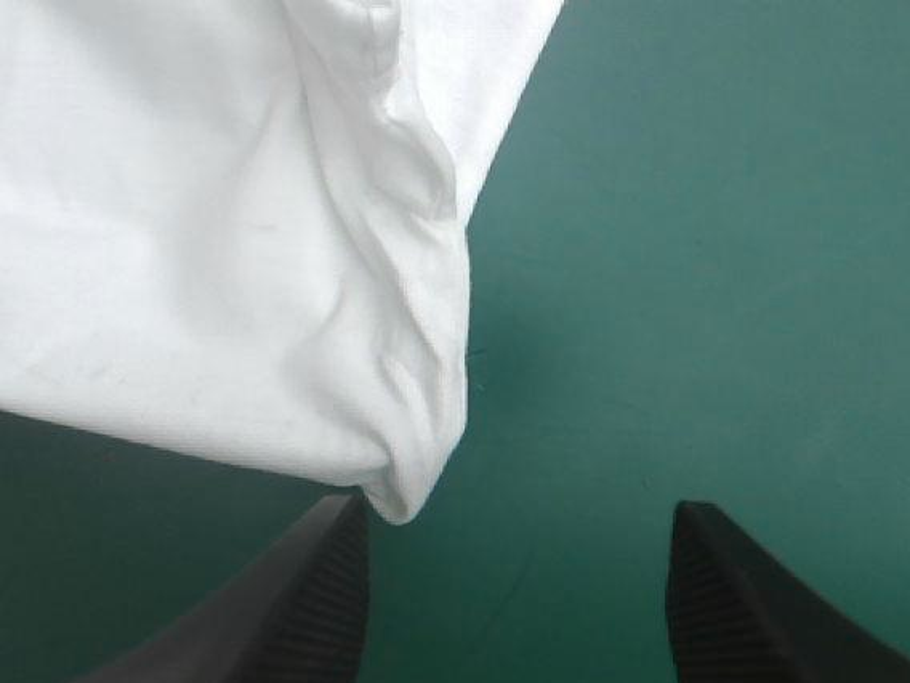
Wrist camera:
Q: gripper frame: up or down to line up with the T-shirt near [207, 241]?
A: Shift up.
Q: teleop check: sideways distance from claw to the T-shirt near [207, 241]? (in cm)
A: Roughly 7.9cm to the left.
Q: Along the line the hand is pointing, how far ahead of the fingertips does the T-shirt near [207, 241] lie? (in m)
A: 0.096m more.
